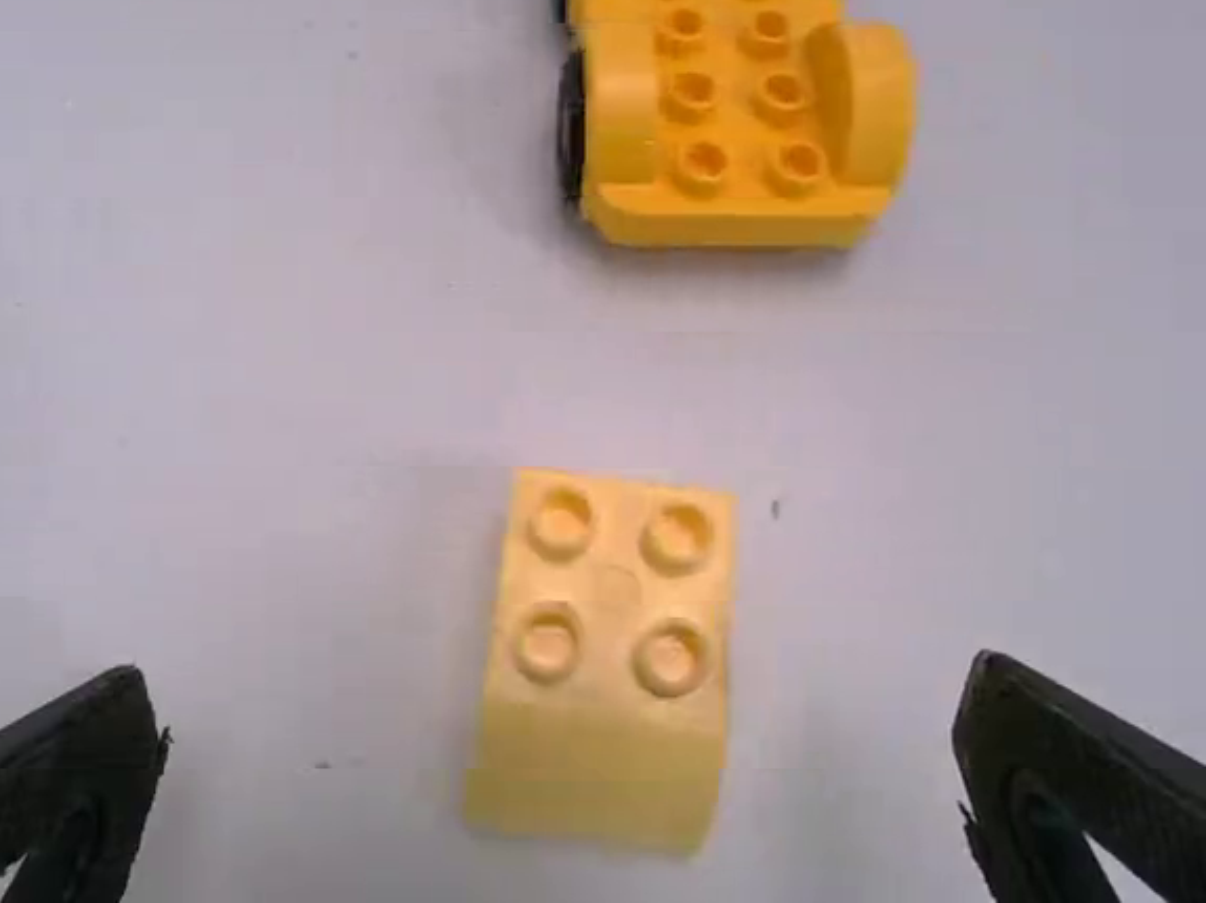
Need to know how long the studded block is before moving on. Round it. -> Somewhere around 5 cm.
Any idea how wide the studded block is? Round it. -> It's about 3 cm across.
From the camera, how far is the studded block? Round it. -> 11 cm.
